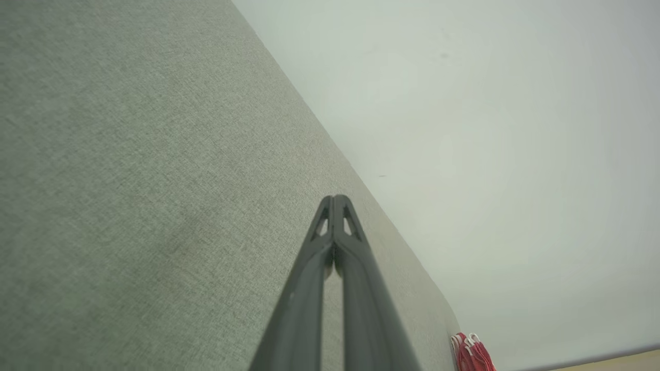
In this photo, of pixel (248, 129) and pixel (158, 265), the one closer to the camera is pixel (158, 265).
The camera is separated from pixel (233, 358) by 6.0 inches.
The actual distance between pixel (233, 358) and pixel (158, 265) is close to 3.0 inches.
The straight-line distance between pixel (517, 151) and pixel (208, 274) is 26.8 inches.
